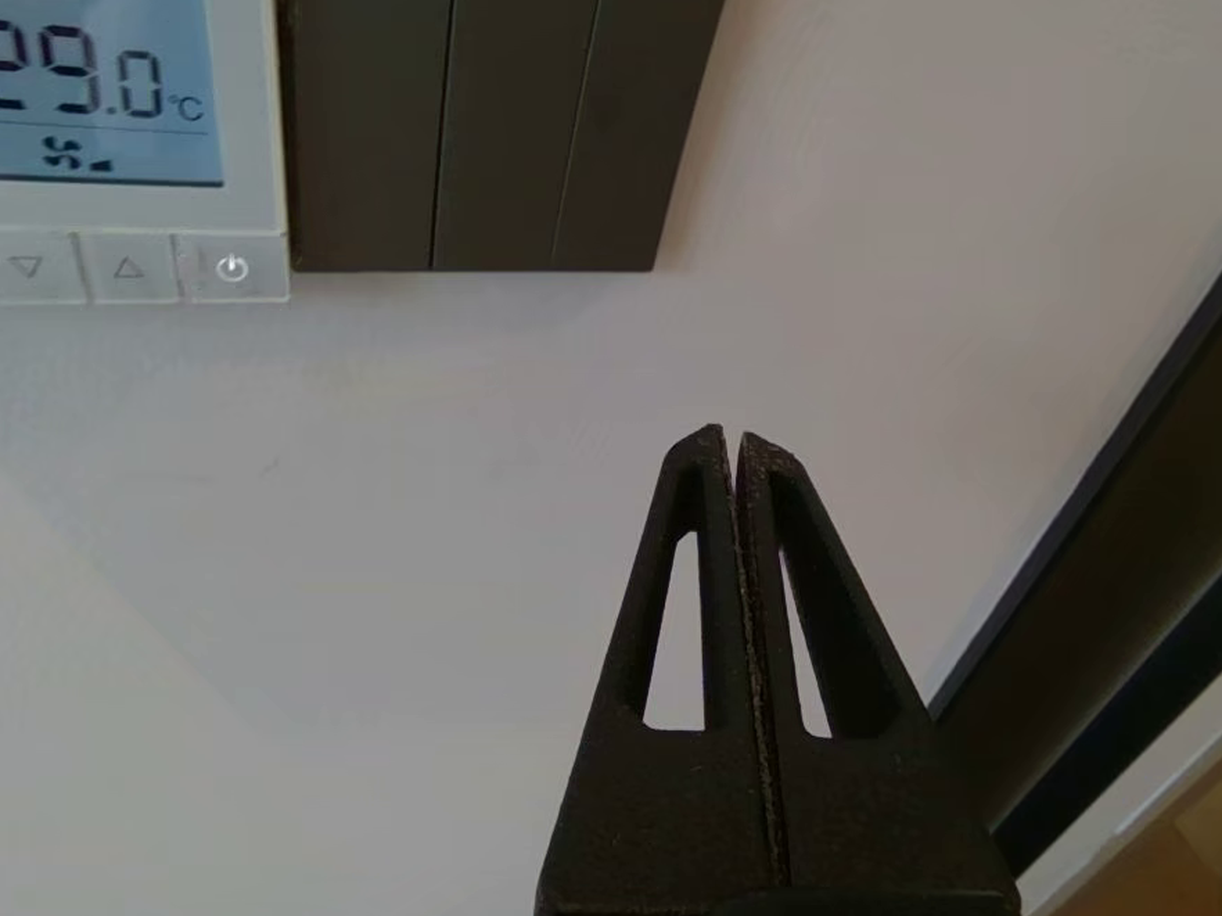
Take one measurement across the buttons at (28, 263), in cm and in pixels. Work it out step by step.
True size ≈ 1.4 cm
Edge pixels: (28, 231), (29, 304)
Apparent size = √((29 - 28)² + (304 - 231)²) = 73 px
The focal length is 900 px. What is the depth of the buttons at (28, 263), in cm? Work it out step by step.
Depth = focal length × true size / apparent size = 900 × 1.4 / 73 = 17.3 cm
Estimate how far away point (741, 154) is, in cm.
22.0
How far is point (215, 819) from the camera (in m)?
0.319
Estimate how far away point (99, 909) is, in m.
0.328
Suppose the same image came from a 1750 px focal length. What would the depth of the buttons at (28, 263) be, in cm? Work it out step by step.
Depth = focal length × true size / apparent size = 1750 × 1.4 / 73 = 33.6 cm
